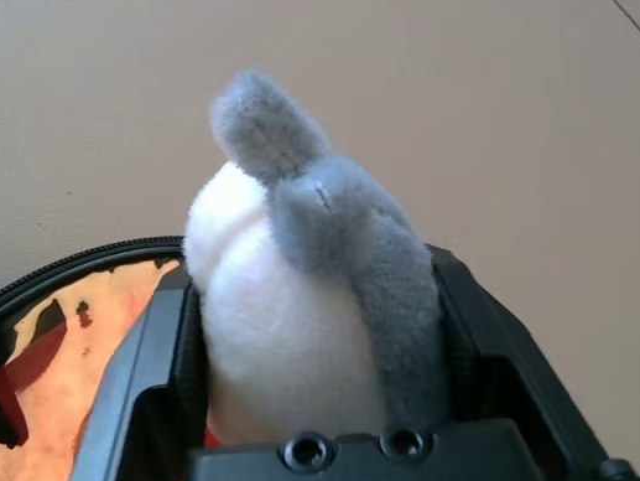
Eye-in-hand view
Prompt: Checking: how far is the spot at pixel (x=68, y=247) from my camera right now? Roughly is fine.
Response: Approximately 19 centimeters.

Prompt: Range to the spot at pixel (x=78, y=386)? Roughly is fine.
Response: Approximately 17 centimeters.

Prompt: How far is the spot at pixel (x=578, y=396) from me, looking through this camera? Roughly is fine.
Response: Approximately 21 centimeters.

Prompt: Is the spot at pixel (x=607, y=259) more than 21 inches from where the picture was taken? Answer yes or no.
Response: No.

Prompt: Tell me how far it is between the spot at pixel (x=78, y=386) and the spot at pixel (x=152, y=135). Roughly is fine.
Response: Approximately 10 centimeters.

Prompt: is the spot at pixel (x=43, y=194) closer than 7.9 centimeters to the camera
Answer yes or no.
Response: No.

